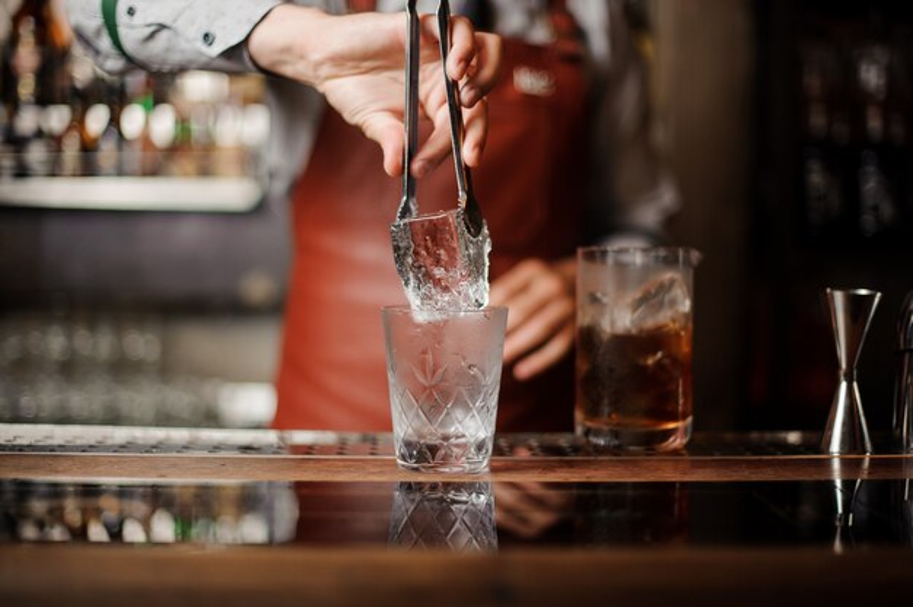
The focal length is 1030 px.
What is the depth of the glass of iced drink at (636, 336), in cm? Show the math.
Edge pixels: (638, 246), (631, 449)
Real size ≈ 20.5 cm
Size in pixels = sqrt((638 - 631)^2 + (449 - 246)^2) = 203 px
Depth = focal length * real size / size in pixels = 1030 * 20.5 / 203 = 104.0 cm
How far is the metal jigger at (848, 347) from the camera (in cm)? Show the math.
Edge pixels: (853, 288), (850, 455)
Real size ≈ 17.0 cm
Size in pixels = sqrt((853 - 850)^2 + (455 - 288)^2) = 167 px
Depth = focal length * real size / size in pixels = 1030 * 17.0 / 167 = 104.9 cm
